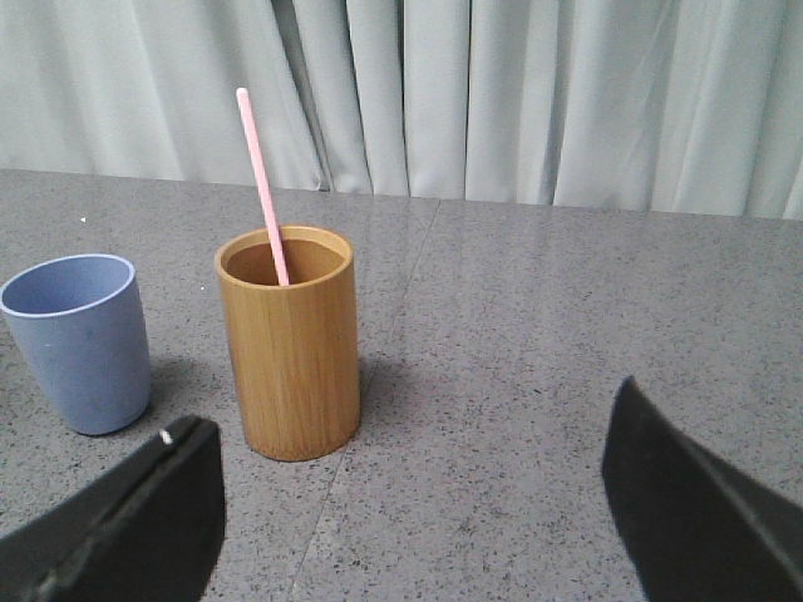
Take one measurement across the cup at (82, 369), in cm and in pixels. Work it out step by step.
Physical span ~ 12.0 cm
Endpoints: (62, 259), (95, 435)
Span in pixels = sqrt((95 - 62)**2 + (435 - 259)**2) = 179 px
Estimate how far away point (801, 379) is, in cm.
46.5
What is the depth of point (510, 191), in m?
0.772
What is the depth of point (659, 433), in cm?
9.8
